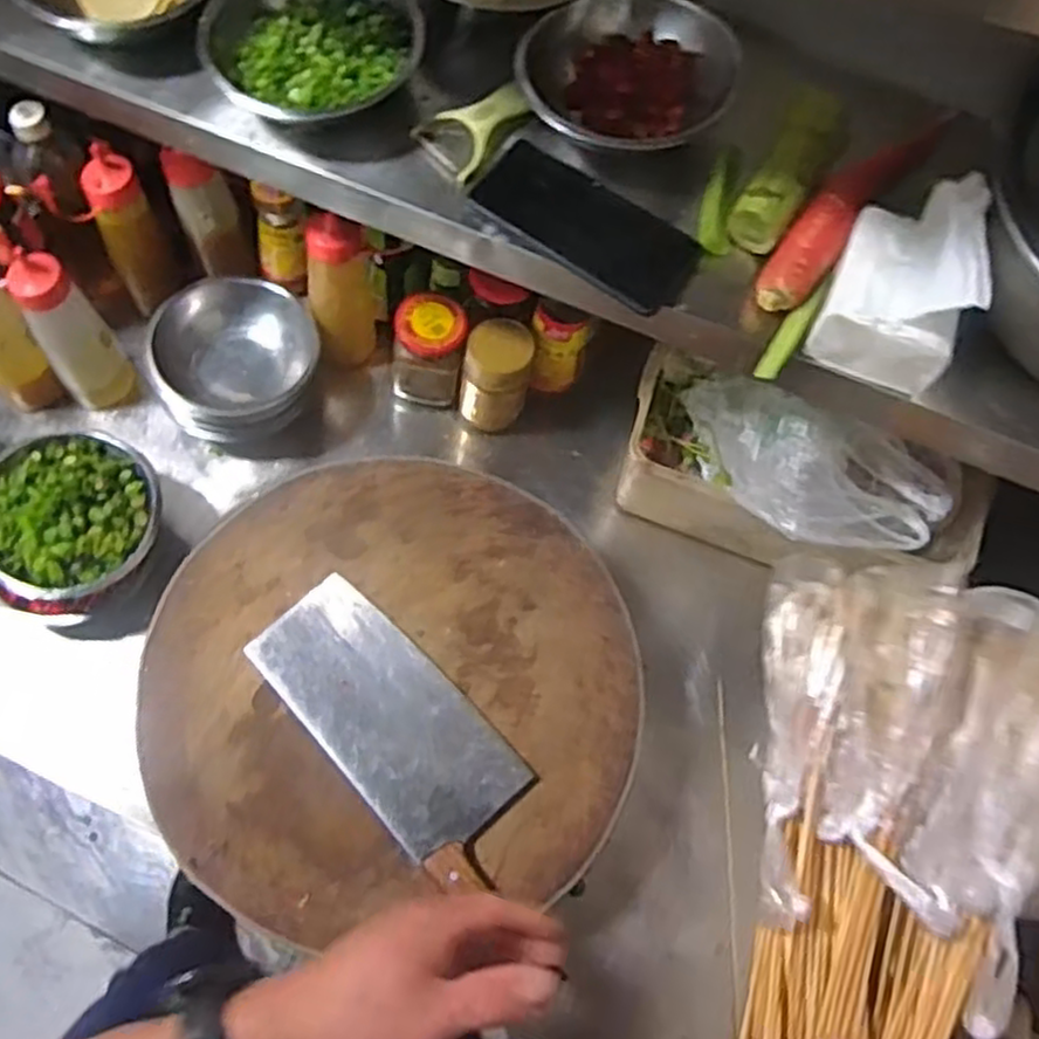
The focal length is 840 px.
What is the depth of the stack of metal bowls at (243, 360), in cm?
85.3
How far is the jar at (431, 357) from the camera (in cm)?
86.1
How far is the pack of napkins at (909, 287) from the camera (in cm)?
55.3
